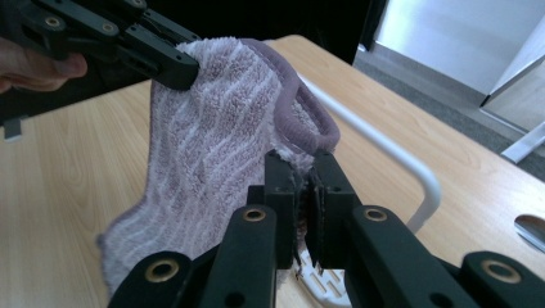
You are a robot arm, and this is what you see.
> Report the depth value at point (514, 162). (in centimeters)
It's about 117.8cm away.
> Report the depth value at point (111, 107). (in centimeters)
It's about 46.0cm away.
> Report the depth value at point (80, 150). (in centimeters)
It's about 39.5cm away.
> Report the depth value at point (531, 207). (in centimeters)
It's about 34.1cm away.
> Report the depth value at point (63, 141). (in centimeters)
It's about 40.6cm away.
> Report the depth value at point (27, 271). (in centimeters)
It's about 28.2cm away.
